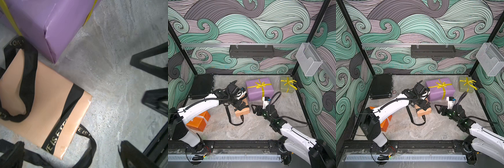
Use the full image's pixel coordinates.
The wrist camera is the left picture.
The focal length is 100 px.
what's the side-to-side gap from the fingers to the purple box at <48, 22>
Answer in centimeters. Format: JSON Count right as positive.
Answer: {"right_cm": -3.0}
how far from the tan-peach box at <40, 108> are the gripper tips right now
Answer in centimeters. Format: JSON
Answer: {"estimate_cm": 10.8}
To get the purple box at <48, 22> straight ahead of the gripper, up or down in its camera view? Format: JSON
Answer: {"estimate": "up"}
What is the forward (approach-axis) distance from the jaw tips to the purple box at <48, 22>, in centimeters? Format: JSON
Answer: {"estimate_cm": 8.2}
